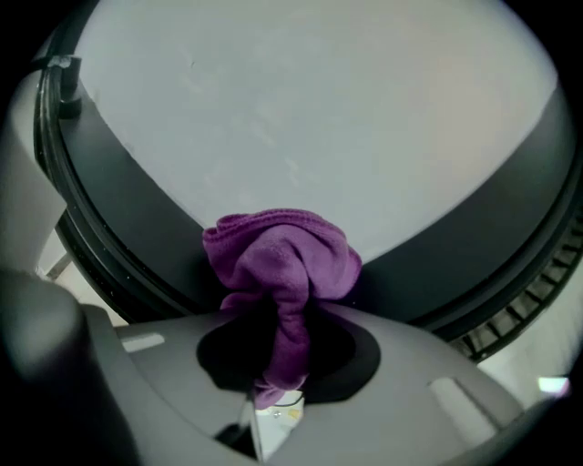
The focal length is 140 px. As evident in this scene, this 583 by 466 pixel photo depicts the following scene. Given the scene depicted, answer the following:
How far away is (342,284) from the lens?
0.096 metres

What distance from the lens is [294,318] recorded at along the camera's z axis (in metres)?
0.084

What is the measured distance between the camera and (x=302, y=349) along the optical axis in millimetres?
78

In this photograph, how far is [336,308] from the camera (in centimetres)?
7.9

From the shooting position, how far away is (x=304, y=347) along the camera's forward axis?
7.9 cm

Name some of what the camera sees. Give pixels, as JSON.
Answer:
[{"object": "purple cloth", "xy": [282, 258]}]

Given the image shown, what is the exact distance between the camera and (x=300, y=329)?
0.083m

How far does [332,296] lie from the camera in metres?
0.094

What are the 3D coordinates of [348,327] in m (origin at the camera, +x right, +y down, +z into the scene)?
(0.028, 0.048, 0.058)

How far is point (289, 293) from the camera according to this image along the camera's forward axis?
8.2 centimetres
